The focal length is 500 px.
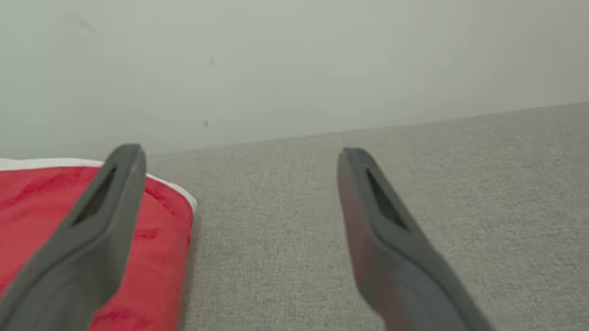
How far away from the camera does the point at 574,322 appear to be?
23.9cm

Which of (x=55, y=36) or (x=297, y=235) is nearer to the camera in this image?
(x=297, y=235)

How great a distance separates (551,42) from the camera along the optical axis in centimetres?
63.8

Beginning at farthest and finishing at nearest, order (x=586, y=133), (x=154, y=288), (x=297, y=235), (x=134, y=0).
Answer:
1. (x=134, y=0)
2. (x=586, y=133)
3. (x=297, y=235)
4. (x=154, y=288)

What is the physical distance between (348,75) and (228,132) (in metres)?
0.185

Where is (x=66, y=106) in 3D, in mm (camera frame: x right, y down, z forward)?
(-327, -84, 682)

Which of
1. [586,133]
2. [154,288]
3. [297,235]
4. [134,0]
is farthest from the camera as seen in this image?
[134,0]

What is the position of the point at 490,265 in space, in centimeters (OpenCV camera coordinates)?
(10.1, 5.2, 27.2)

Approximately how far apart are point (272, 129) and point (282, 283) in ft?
1.428

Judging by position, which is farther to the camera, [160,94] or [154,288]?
[160,94]

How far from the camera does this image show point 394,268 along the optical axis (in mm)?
83

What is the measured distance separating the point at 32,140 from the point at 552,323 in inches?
27.55

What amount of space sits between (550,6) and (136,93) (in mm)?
541

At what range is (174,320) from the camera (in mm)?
252

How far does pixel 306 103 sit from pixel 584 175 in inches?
15.78

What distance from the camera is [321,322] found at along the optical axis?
25.2 cm

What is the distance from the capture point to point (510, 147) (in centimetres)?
36.2

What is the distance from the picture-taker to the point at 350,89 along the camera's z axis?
66.9cm

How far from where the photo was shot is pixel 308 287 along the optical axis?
10.70 inches

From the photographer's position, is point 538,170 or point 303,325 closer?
point 303,325

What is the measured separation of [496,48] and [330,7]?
21.6cm

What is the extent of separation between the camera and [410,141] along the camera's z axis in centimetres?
39.0

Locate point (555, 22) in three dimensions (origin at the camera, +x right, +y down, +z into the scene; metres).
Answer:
(0.320, -0.177, 0.627)
